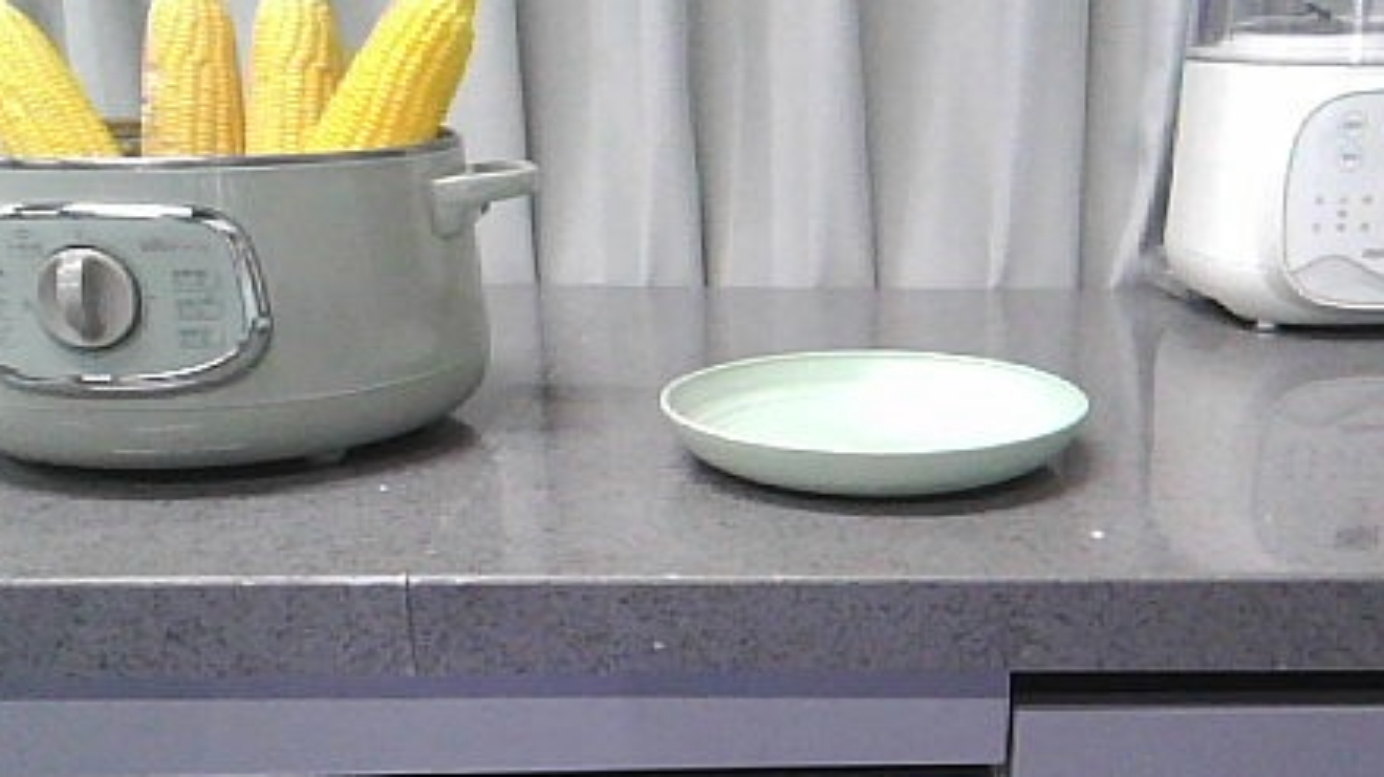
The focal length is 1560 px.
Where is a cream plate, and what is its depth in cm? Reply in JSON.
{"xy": [816, 423], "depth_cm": 77.0}
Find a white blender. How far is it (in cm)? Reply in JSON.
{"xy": [1347, 108], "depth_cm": 95.6}
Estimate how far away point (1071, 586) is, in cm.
59.4
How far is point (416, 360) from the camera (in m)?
0.706
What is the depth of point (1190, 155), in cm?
106.9
